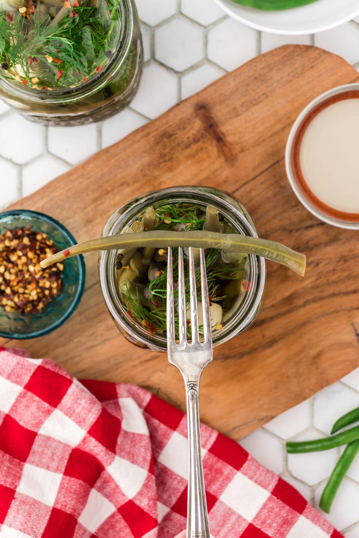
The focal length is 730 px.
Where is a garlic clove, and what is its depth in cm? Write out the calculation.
Position in the image: (212, 311)
Endpoints: (185, 312), (222, 314)
Size in pixels = sqrt((222 - 185)^2 + (314 - 312)^2) = 37 px
Real size ≈ 2.0 cm
Depth = focal length * real size / size in pixels = 730 * 2.0 / 37 = 39.5 cm
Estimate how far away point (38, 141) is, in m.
0.53
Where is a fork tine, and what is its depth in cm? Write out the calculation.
Position in the image: (193, 299)
Endpoints: (191, 247), (195, 342)
Size in pixels = sqrt((195 - 191)^2 + (342 - 247)^2) = 95 px
Real size ≈ 5.0 cm
Depth = focal length * real size / size in pixels = 730 * 5.0 / 95 = 38.4 cm
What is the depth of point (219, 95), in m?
0.48
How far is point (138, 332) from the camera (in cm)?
40.7
